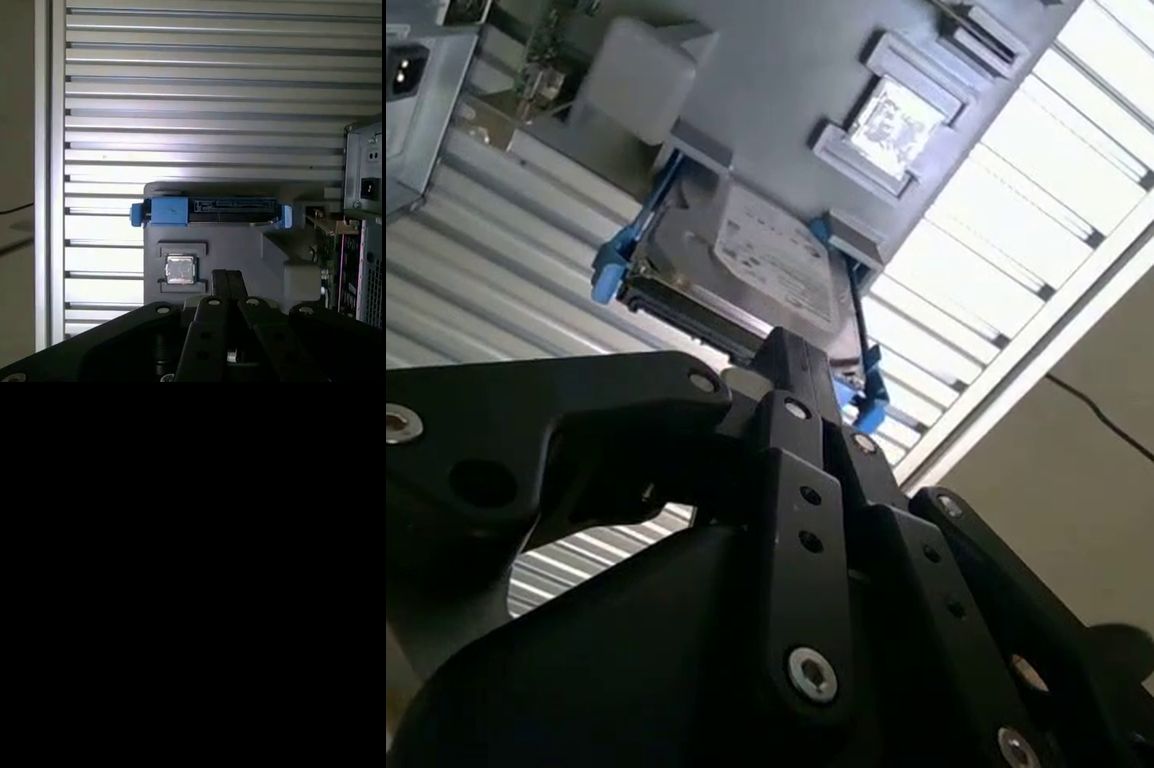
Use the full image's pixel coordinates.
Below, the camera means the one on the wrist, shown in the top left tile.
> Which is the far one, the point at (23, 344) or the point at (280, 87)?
The point at (23, 344)
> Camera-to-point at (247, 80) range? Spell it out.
Thirty-seven centimetres
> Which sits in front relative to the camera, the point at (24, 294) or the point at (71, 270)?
The point at (71, 270)
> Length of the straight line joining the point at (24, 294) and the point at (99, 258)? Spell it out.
One hundred one centimetres
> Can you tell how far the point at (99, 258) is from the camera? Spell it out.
Thirty-nine centimetres
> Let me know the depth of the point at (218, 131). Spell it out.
Thirty-eight centimetres
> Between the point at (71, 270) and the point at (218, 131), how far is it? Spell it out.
Twenty-five centimetres
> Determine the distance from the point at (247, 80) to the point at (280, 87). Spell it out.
Four centimetres
